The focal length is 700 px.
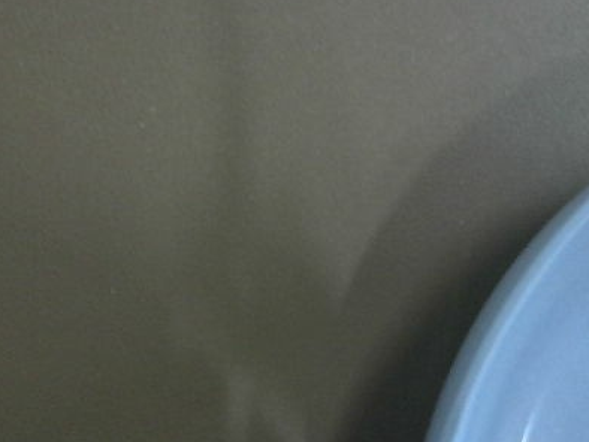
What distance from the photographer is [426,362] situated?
159mm

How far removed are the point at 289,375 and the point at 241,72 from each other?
64 mm

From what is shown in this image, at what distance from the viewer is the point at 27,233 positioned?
0.431 feet

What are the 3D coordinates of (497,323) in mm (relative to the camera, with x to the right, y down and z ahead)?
(46, 23, 157)

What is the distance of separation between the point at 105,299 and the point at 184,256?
0.017m

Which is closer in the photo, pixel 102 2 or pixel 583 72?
pixel 102 2

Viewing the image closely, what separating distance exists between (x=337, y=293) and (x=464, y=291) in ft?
0.103

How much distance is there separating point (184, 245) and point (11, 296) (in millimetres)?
32

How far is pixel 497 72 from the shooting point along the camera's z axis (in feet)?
0.508

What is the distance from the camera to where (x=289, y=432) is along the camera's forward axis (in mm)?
152

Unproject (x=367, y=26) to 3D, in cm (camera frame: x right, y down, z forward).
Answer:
(1.5, -4.1, 14.4)

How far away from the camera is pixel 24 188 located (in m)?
0.130

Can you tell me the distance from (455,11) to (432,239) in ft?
0.168

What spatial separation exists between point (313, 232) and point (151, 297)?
35 millimetres

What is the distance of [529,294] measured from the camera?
6.20 inches

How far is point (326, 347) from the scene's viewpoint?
0.152 metres

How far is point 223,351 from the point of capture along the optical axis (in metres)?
0.145

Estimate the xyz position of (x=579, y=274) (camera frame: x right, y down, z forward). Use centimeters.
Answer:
(6.8, 1.3, 16.1)

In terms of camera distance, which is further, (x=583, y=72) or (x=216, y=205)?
(x=583, y=72)

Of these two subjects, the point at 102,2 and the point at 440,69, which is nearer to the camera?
the point at 102,2

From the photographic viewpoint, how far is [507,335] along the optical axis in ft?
0.517
